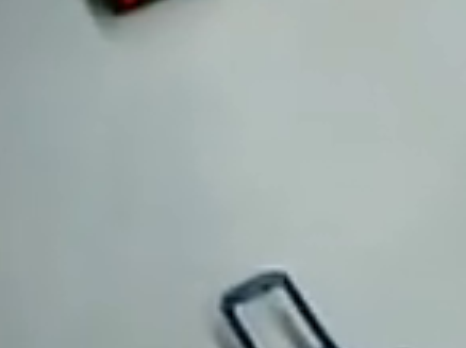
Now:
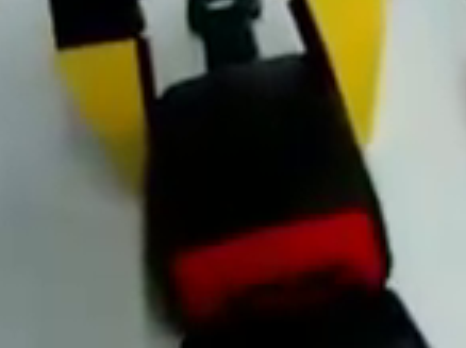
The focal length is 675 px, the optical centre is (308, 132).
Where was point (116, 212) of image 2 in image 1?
out of view
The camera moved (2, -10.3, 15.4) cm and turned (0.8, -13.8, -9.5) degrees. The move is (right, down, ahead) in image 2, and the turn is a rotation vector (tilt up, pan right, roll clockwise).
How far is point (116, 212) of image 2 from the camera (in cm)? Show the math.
In image 1: out of view, so can't triangulate
Depth by eye ~ 18.5 cm
